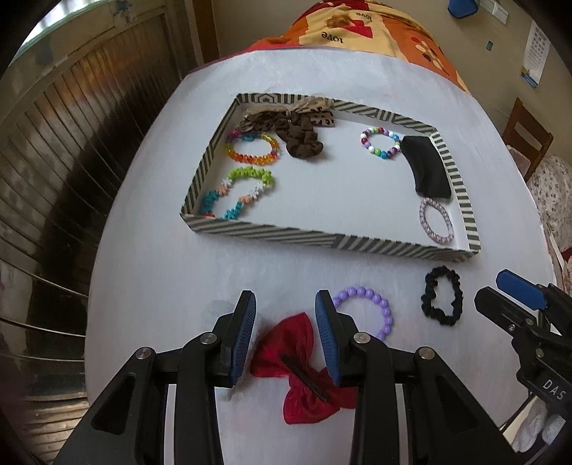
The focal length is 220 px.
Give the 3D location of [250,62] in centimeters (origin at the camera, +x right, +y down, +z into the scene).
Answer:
(-7.2, -35.7, 33.0)

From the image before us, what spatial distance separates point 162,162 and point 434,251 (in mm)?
357

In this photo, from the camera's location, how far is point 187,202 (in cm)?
19.6

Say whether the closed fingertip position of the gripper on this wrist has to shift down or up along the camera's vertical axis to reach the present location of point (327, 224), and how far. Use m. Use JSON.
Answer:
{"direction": "up", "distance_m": 0.051}

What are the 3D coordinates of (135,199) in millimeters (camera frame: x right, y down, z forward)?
(-198, -54, 236)

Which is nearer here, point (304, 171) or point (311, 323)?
point (311, 323)

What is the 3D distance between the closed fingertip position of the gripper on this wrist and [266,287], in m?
0.07

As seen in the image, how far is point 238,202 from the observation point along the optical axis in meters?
0.22

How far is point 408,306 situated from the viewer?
19.4 cm

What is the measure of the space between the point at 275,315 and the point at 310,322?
33mm

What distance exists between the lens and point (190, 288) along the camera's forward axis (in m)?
0.20

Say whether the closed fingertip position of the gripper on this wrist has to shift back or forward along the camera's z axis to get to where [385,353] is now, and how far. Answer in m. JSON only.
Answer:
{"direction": "back", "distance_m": 0.065}

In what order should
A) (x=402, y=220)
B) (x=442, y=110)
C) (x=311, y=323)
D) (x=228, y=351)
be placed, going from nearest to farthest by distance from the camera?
(x=228, y=351) < (x=311, y=323) < (x=402, y=220) < (x=442, y=110)

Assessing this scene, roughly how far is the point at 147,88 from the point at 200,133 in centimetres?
29.4

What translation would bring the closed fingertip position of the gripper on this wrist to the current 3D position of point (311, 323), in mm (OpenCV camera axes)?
(23, 40, 57)

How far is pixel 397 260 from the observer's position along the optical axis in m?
0.21

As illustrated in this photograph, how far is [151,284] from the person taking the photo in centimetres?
19.6

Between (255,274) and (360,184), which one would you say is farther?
(360,184)

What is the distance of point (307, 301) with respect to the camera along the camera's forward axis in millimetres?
196

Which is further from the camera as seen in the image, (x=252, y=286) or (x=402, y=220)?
(x=402, y=220)

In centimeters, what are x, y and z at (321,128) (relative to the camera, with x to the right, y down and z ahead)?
(5.2, -16.4, 29.2)

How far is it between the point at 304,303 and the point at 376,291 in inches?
2.86

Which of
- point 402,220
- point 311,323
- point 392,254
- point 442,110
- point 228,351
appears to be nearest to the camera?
point 228,351

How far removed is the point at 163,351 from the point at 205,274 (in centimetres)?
9.1

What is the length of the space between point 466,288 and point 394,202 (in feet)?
0.48

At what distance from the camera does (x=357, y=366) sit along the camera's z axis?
0.216ft

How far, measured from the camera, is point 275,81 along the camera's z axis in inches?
13.03
